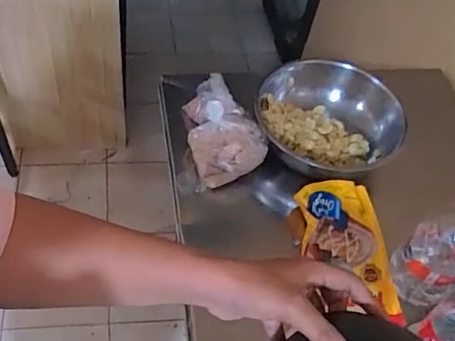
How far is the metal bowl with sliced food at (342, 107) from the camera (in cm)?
90.0
